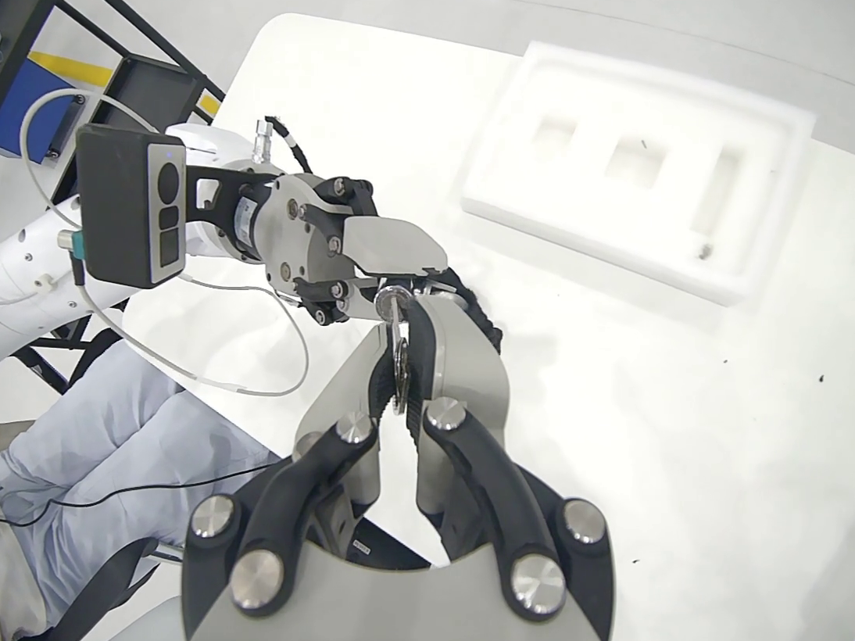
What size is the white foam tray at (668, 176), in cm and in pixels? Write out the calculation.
Real size ≈ 31.4 cm
Edges: (490, 117), (785, 214)
Size in the image = sqrt((785 - 490)^2 + (214 - 117)^2) = 311 px
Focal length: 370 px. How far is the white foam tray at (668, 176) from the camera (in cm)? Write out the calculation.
Distance from the camera = focal length * real size / size in the image = 370 * 31.4 / 311 = 37.4 cm
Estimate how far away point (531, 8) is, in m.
1.115
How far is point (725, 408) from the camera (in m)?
0.355
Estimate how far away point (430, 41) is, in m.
0.493
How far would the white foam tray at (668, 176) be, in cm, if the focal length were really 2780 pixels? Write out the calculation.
Distance from the camera = focal length * real size / size in the image = 2780 * 31.4 / 311 = 280.7 cm
